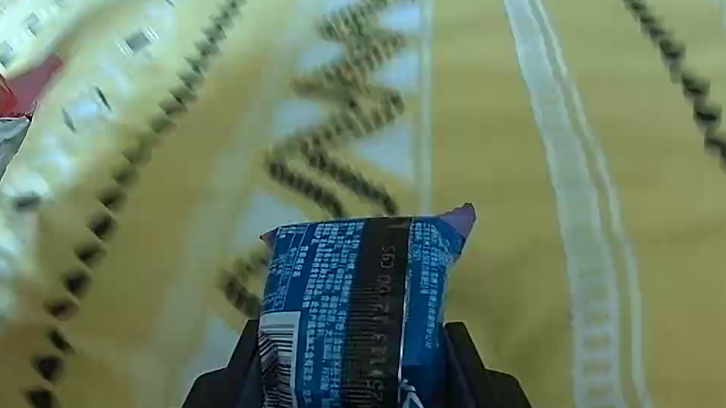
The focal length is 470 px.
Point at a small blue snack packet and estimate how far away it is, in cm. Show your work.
Position in the image: (351, 308)
Edges: (260, 317), (440, 329)
Apparent span = √((440 - 260)² + (329 - 317)²) = 180 px
Physical span ≈ 4.2 cm
Distance from the camera = focal length · physical span / apparent span = 470 · 4.2 / 180 = 11.0 cm
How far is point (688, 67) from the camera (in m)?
0.20
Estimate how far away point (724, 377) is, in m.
0.11
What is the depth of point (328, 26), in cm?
31.0
